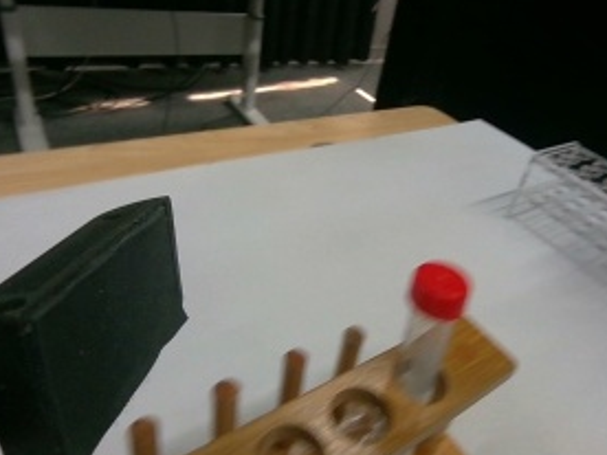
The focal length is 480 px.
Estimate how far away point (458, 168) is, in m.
0.544
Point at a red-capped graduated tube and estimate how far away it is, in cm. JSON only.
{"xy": [440, 291], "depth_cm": 16.2}
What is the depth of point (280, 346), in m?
0.290
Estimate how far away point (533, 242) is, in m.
0.444
